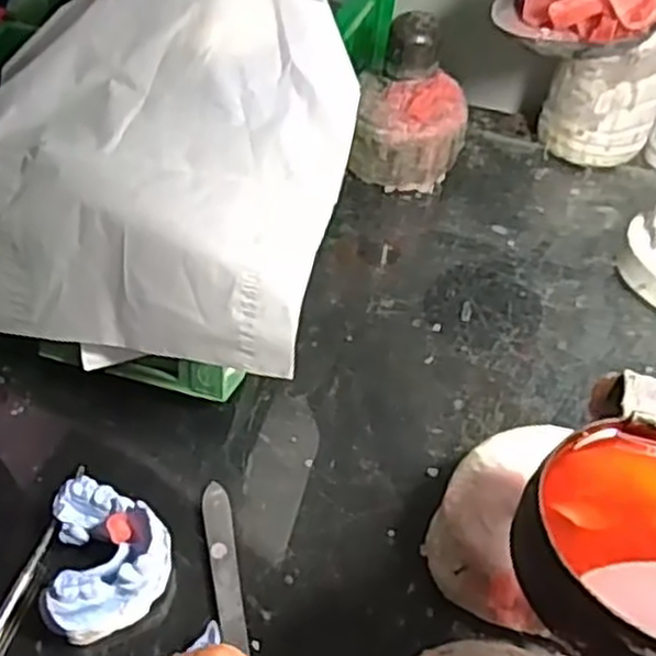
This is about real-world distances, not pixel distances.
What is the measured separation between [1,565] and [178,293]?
0.476ft

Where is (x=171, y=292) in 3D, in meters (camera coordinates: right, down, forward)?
(-0.066, -0.015, 0.341)

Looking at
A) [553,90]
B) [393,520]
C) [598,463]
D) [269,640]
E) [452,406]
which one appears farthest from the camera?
[553,90]

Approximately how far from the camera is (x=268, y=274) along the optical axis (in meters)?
0.323

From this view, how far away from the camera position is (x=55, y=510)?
34.2cm

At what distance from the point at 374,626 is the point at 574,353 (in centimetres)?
18.9

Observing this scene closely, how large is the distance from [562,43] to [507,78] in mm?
164

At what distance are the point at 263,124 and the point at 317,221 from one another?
0.057 m

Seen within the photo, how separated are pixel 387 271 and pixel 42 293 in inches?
7.75

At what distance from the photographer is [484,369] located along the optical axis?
1.438 feet

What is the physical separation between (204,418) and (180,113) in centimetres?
14.4

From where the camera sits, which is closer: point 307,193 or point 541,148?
point 307,193

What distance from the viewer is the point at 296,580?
1.143ft

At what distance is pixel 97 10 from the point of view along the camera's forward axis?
0.378 m

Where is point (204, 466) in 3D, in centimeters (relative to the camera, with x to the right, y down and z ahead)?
(-6.0, 6.7, 38.8)

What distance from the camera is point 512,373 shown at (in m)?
0.438

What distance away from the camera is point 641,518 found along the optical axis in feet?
0.768

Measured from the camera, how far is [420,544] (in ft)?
1.180

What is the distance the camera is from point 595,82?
1.705 feet

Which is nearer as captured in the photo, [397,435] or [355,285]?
[397,435]

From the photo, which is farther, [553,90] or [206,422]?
[553,90]

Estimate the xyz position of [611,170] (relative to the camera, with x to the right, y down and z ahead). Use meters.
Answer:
(0.173, -0.095, 0.555)

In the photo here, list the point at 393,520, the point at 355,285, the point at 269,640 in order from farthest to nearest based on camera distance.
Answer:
the point at 355,285 → the point at 393,520 → the point at 269,640
